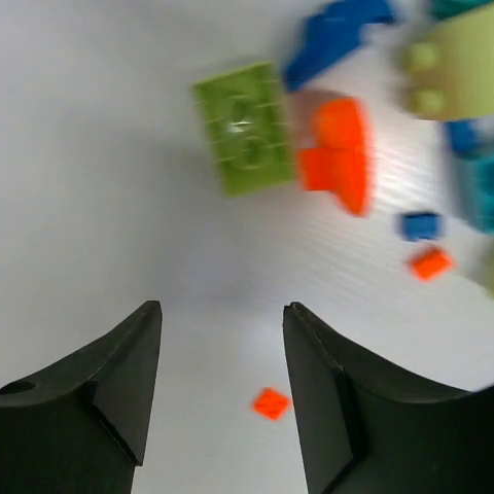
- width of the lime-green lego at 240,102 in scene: 3.0 centimeters
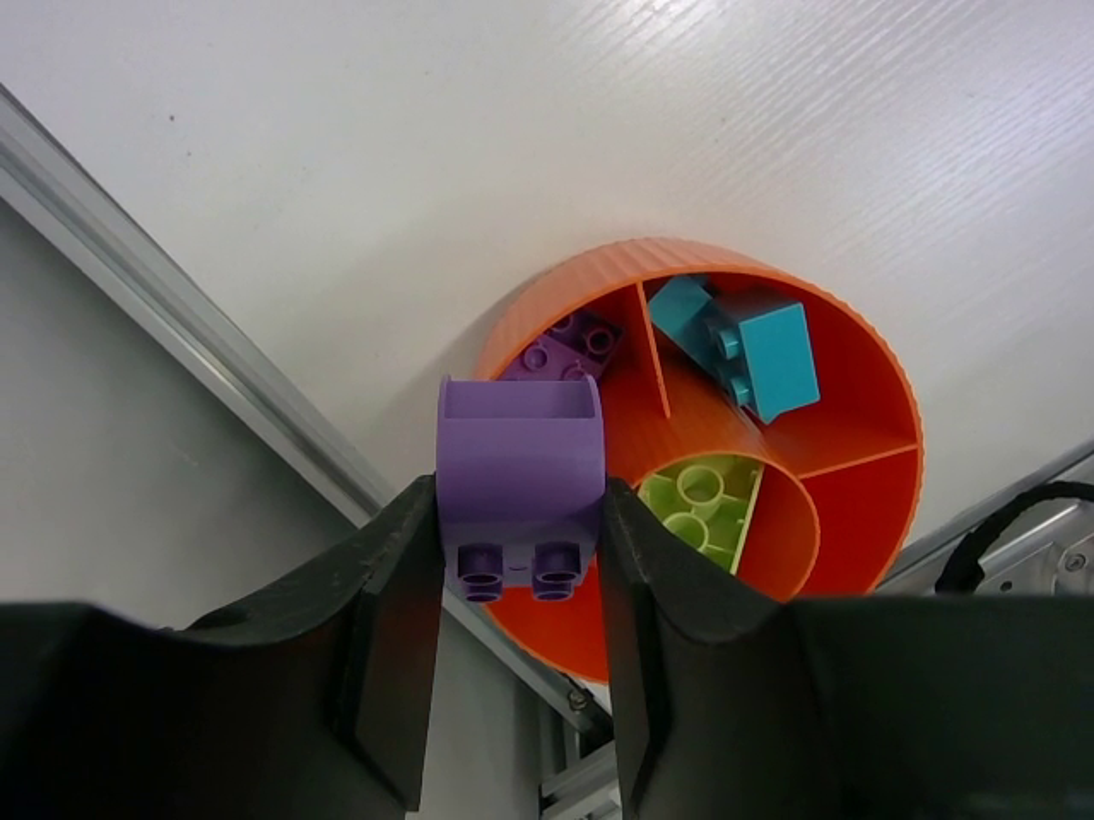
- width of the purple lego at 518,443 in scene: 3.2 centimeters
